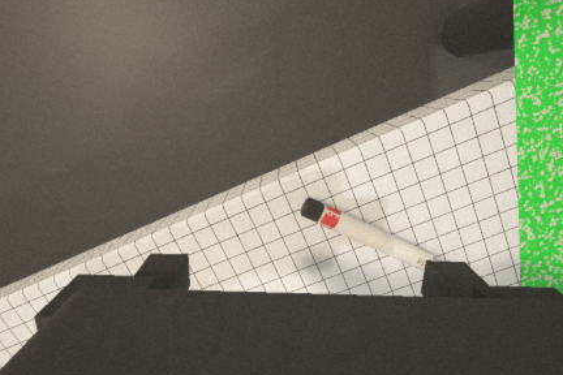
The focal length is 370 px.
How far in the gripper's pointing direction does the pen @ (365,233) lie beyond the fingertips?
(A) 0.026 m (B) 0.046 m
B
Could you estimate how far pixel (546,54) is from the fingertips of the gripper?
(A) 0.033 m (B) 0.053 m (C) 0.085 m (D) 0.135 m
D
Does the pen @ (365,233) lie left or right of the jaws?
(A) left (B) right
B
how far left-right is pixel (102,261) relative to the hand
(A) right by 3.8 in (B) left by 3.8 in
B
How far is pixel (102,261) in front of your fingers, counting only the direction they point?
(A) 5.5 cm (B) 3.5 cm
A
